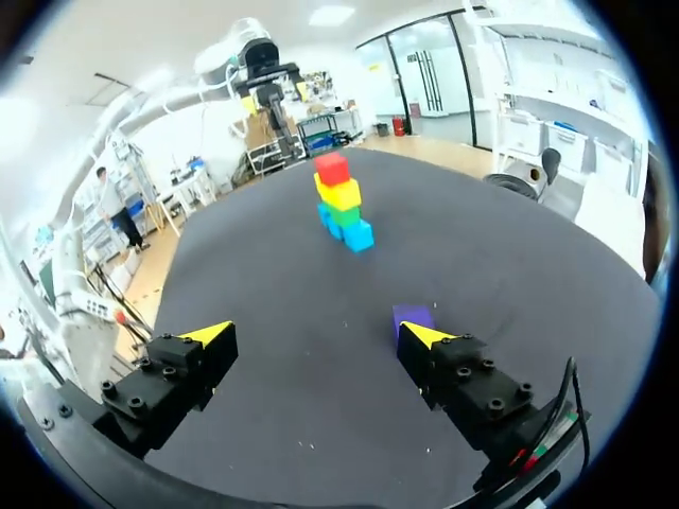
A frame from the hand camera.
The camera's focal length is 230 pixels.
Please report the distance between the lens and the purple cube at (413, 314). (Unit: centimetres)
16.7

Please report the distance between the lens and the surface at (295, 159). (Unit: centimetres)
261.8

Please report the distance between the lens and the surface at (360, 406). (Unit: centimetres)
14.1

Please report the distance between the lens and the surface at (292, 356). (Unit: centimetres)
19.4

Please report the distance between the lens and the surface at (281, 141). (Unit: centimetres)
246.2

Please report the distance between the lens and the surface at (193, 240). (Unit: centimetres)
49.2

